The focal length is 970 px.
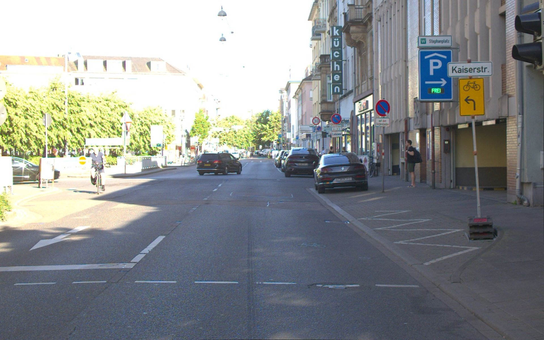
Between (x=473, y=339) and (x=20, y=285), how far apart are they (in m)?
5.46

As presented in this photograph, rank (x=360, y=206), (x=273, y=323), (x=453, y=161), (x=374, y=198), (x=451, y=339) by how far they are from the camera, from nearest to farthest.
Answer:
(x=451, y=339) < (x=273, y=323) < (x=360, y=206) < (x=374, y=198) < (x=453, y=161)

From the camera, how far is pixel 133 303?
9763 millimetres

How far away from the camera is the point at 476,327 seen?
8.80m

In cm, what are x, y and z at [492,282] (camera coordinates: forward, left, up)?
(1134, -259, -134)

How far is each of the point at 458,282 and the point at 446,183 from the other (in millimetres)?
22737

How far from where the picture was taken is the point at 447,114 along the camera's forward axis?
1312 inches

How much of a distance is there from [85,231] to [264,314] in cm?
1043

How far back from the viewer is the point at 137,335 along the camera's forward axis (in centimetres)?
816

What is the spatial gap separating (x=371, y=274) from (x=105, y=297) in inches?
147

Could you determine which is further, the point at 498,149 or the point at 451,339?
the point at 498,149

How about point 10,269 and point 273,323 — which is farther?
point 10,269

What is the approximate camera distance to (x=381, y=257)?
47.4 feet

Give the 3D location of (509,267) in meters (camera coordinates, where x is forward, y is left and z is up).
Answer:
(12.30, -3.04, -1.27)

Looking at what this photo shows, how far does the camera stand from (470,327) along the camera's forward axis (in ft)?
28.5

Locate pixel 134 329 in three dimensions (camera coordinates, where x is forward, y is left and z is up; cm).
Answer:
(844, 118, -140)

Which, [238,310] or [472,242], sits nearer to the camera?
[238,310]

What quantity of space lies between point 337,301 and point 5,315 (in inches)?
131

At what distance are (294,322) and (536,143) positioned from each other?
573 inches

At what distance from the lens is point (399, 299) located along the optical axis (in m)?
10.3

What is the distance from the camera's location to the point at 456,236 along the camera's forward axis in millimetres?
17086

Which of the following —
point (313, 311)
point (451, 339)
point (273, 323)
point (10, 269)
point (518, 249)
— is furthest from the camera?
point (518, 249)

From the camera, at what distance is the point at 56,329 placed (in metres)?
8.47
